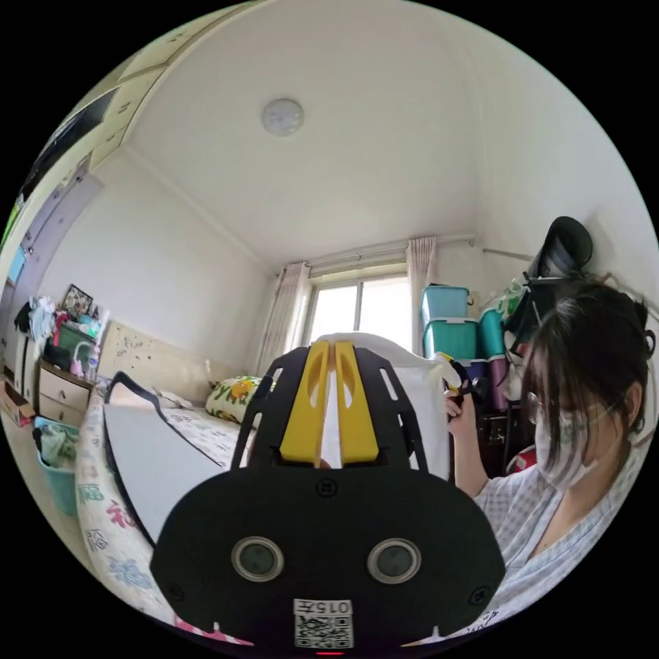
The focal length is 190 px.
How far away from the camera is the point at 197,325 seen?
2.090 meters

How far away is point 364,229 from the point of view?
2.189 m

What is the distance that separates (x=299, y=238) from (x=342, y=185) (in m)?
1.026

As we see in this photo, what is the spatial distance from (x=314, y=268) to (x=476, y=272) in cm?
221.0

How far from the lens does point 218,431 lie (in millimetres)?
1190

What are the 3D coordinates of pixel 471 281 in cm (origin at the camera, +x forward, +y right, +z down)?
(169.6, 147.8, -59.0)

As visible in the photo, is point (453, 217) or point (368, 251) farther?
point (368, 251)

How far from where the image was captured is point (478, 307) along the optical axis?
134.5 centimetres

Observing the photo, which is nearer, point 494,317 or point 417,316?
point 494,317

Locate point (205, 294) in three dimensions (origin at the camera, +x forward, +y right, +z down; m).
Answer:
(2.195, -1.690, -0.560)

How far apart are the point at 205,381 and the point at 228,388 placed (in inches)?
26.51

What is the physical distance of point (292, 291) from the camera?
2.732 m

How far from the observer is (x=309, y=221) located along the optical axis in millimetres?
2185

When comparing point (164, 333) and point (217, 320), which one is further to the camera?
point (217, 320)

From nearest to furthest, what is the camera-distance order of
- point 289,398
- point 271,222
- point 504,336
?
point 289,398 < point 504,336 < point 271,222

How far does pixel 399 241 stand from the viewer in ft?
7.361

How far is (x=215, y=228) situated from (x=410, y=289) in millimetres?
2754

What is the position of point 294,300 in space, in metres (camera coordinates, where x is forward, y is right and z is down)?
(2.640, -0.548, -0.516)

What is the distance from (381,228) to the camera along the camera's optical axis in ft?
6.977

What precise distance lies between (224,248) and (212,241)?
0.699 feet

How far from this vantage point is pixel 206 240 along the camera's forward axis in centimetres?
214.5

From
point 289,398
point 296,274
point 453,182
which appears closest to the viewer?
point 289,398

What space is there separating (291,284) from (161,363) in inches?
80.58
